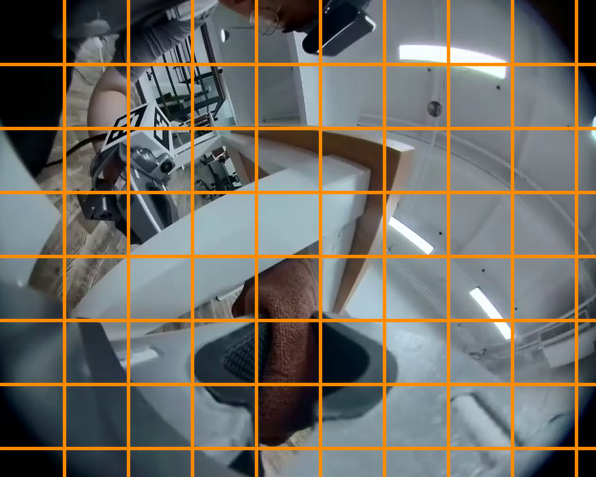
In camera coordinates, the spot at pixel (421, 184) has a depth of 210 cm.
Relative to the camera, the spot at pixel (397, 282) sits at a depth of 287 cm.
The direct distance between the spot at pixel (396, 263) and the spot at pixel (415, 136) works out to 279 cm.
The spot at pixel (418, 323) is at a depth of 224 cm.
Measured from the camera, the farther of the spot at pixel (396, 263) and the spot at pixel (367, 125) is the spot at pixel (396, 263).
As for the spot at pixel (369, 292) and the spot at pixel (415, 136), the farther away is the spot at pixel (369, 292).
